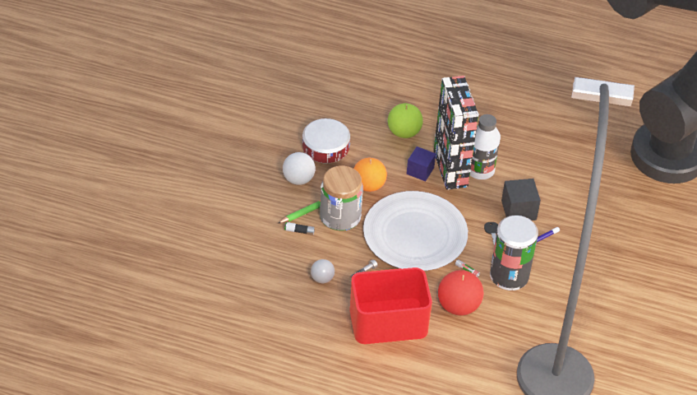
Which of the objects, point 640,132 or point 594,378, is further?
point 640,132

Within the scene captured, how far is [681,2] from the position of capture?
250.6cm

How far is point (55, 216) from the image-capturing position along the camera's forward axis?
259.6cm

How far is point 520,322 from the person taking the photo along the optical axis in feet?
8.146

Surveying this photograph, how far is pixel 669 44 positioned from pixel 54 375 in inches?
53.33

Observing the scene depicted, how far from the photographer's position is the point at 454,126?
2554mm

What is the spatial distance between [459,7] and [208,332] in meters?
0.923

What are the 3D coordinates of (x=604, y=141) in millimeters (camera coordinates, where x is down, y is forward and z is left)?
(-81, 2187, -369)

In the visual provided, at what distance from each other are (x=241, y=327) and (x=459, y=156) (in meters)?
0.485

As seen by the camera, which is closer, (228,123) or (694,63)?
(694,63)

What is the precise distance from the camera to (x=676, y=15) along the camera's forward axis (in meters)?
3.007

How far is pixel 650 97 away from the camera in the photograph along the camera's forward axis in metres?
2.615

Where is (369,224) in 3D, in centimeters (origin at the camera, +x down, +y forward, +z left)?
(4.6, 259.5, -3.6)

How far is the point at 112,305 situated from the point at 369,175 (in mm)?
495

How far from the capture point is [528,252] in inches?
96.72

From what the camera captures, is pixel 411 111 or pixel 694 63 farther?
pixel 411 111

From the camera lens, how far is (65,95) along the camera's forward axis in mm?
2792
